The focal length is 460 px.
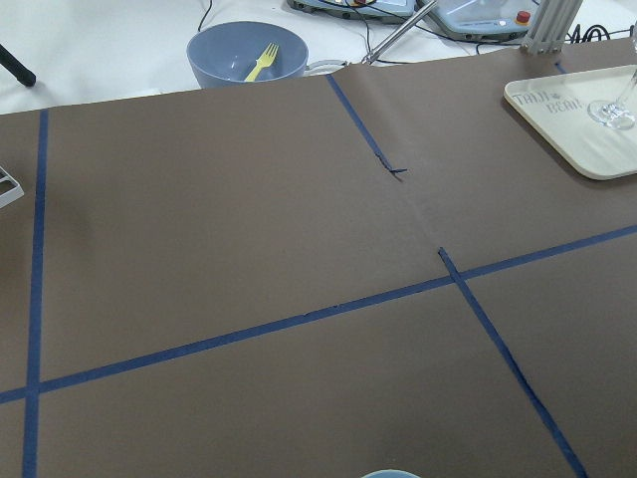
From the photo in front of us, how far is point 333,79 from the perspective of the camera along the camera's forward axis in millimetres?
707

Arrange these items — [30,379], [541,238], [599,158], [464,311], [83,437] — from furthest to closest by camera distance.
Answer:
[599,158], [541,238], [464,311], [30,379], [83,437]

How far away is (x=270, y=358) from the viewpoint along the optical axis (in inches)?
16.23

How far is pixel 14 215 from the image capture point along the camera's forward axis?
492 millimetres

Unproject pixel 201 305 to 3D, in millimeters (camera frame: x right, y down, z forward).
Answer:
(-112, 61, 441)

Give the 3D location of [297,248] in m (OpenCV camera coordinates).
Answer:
(-0.023, 0.007, 0.494)

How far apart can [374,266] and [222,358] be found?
18.1 centimetres

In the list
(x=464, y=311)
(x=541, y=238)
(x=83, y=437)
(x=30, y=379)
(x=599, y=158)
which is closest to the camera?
(x=83, y=437)

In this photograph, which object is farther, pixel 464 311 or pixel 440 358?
pixel 464 311

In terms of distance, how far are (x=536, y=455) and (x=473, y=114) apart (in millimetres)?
472

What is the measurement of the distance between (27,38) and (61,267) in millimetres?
704

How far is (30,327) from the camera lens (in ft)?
1.356

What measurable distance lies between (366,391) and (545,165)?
40.7 centimetres

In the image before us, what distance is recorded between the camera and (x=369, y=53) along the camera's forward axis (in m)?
0.942

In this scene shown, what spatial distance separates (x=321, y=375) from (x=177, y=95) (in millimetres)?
455

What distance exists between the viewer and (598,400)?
408 mm

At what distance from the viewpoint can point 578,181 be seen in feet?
1.958

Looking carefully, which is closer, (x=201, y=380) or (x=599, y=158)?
(x=201, y=380)

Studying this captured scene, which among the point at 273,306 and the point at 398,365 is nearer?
the point at 398,365

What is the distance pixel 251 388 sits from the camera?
393 mm

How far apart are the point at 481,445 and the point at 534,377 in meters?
0.087

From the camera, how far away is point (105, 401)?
14.85 inches

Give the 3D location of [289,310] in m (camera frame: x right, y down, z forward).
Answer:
(-0.029, 0.066, 0.444)
